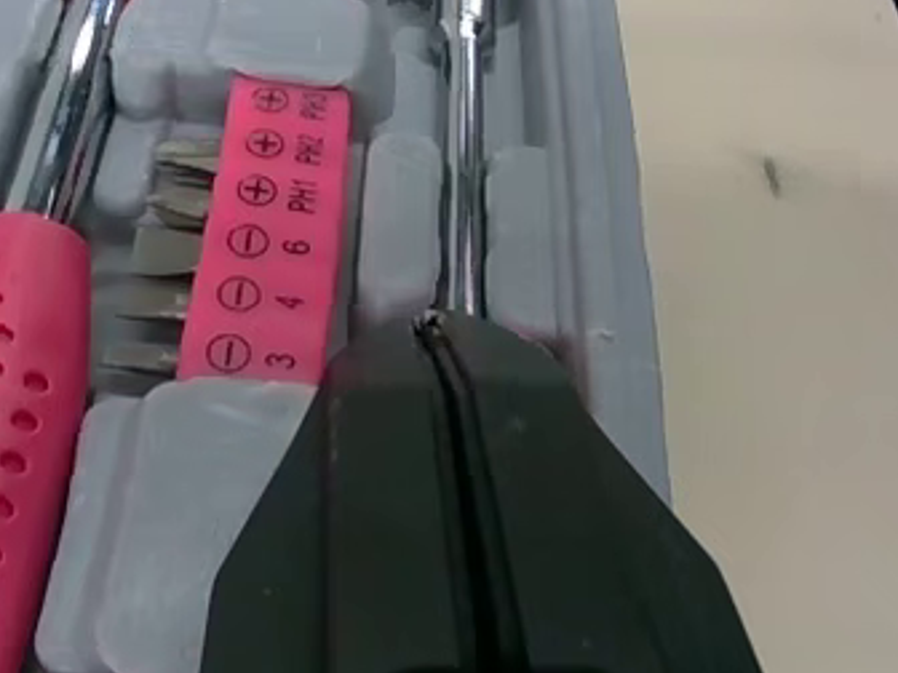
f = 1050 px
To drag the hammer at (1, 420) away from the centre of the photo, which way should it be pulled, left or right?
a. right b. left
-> b
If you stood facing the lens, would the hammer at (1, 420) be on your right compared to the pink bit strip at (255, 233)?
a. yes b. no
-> a
